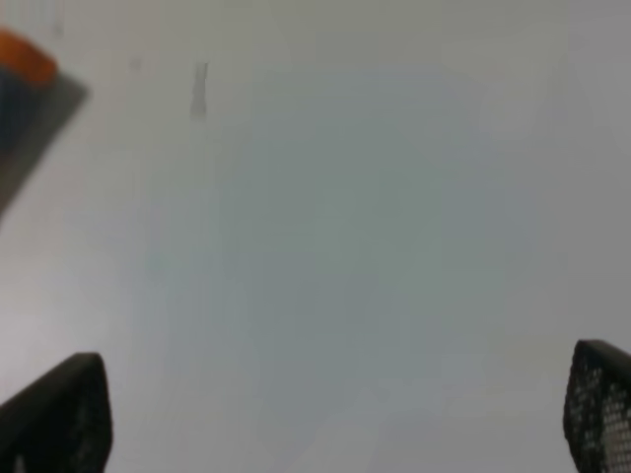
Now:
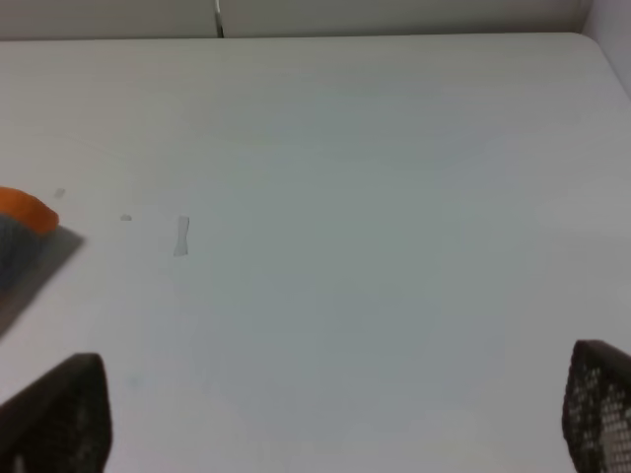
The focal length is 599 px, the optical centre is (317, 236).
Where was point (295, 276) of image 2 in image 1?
[332, 142]
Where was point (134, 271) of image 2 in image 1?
[148, 131]
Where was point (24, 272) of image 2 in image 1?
[23, 129]
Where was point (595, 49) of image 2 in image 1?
out of view
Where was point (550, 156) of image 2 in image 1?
out of view
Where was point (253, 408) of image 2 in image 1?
[284, 294]
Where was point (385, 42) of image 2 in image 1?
out of view
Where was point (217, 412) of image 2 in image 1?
[245, 297]
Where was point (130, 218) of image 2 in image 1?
[140, 63]
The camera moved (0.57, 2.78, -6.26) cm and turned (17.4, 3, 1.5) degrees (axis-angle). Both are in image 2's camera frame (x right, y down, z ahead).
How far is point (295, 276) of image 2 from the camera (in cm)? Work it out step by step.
Match in image 1: (332, 142)
Lens distortion: small
Corrected for the turn = (332, 142) rotated by (-17.4, -3, -1.5) degrees = (300, 325)
Parallax in y = 325 - 276 = 49 px
Pixels from centre = 325 - 236 = 89 px
Depth = (focal length × move down - pixels from centre × move ahead) / parallax = (599 × 2.78 - 89 × (-6.26)) / 49 = (1665.22 - (-557.14)) / 49 = 2222.36 / 49 = 45.4 cm
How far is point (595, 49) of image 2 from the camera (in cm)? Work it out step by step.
Match in image 1: out of view, so can't triangulate
Depth by eye ≈ 64.2 cm
